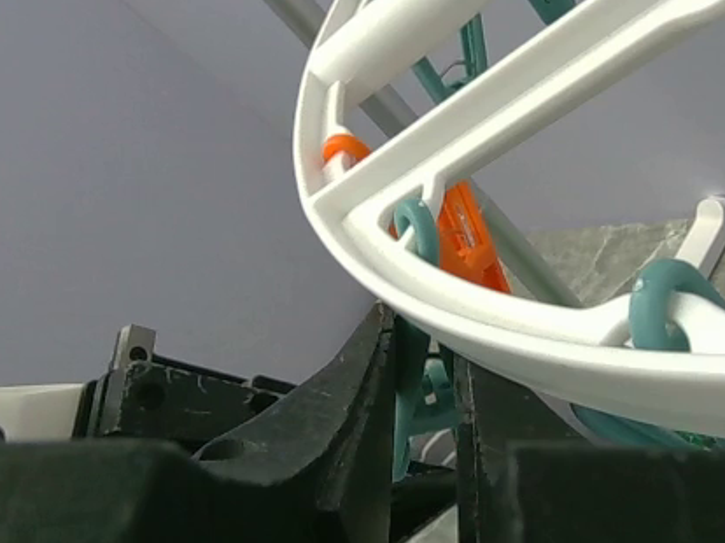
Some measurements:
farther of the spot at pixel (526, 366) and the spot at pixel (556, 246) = the spot at pixel (556, 246)
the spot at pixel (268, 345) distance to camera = 0.878 metres
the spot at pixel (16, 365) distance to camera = 0.719 metres
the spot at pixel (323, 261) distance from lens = 0.931 metres
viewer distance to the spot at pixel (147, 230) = 0.799 metres
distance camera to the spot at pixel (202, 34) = 0.786 metres
